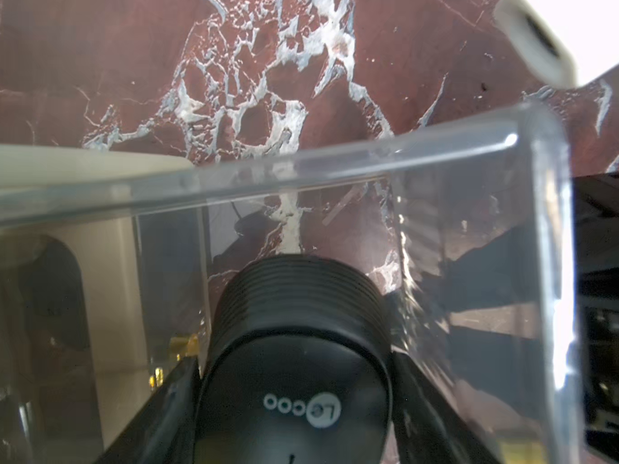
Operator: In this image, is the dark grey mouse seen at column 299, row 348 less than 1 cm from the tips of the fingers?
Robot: no
